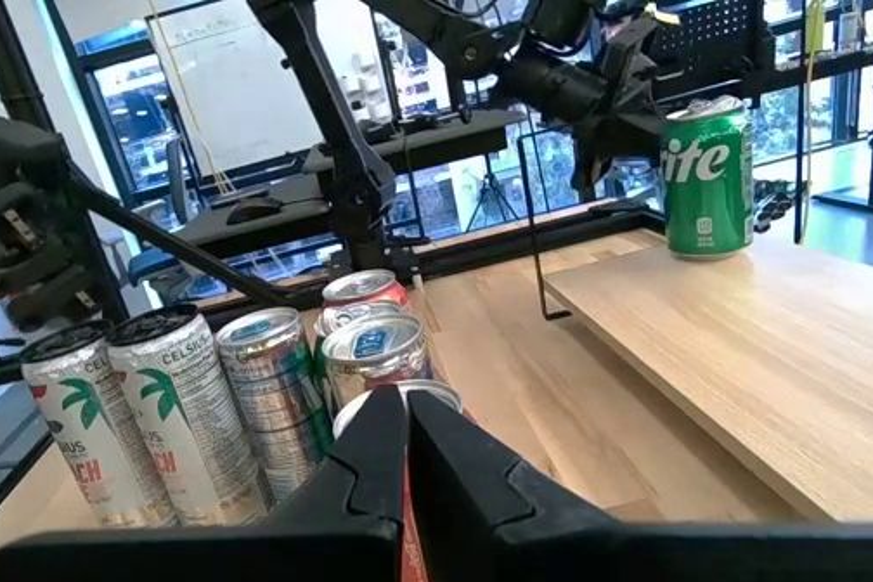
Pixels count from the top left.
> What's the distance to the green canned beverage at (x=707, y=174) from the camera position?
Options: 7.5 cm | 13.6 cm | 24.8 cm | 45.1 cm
45.1 cm
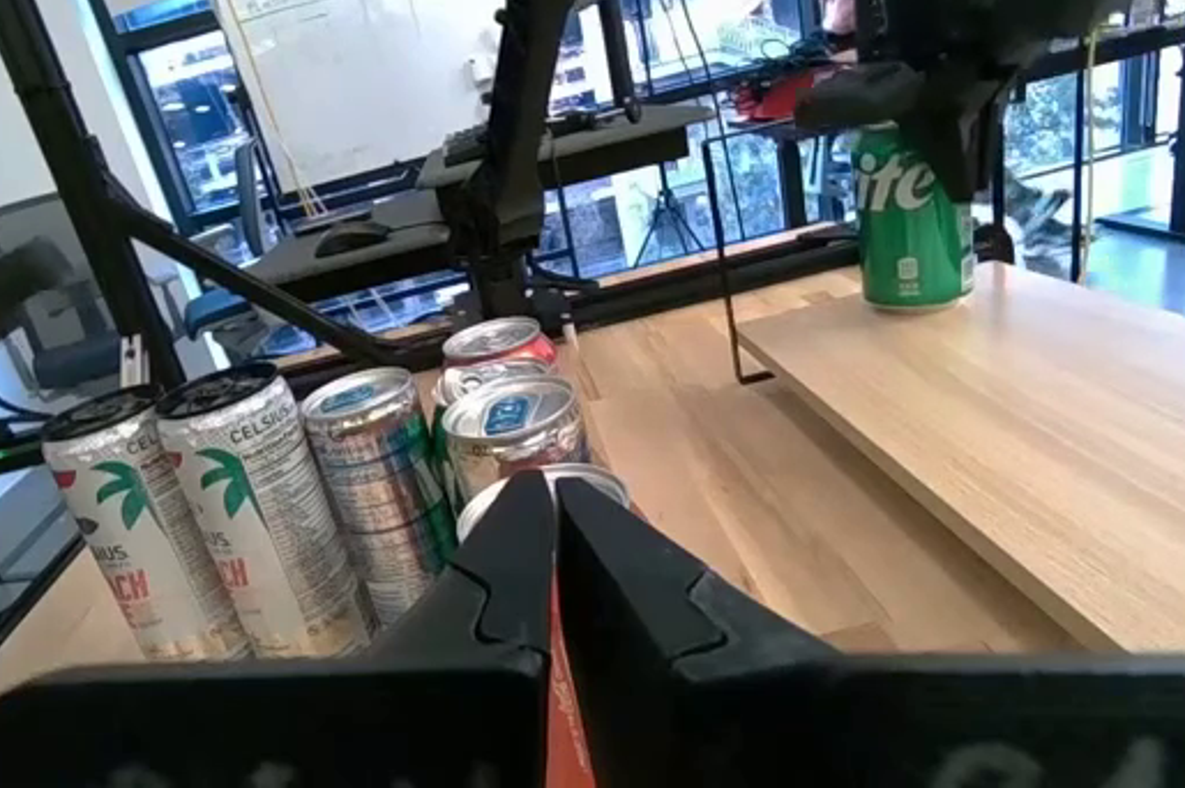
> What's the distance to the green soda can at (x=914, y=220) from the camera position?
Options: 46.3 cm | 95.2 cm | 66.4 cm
46.3 cm
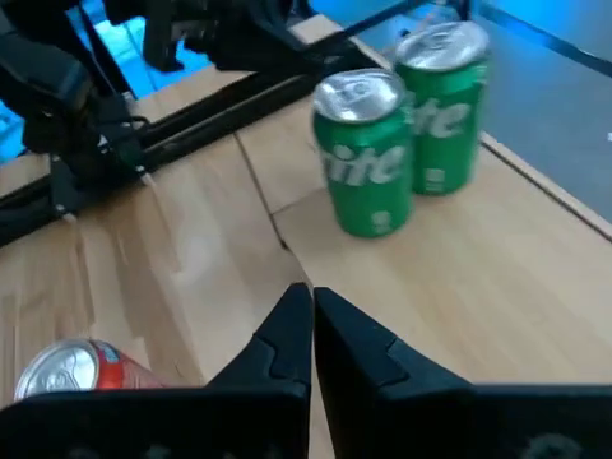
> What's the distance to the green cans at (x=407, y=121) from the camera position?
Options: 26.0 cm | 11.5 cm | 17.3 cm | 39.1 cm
26.0 cm
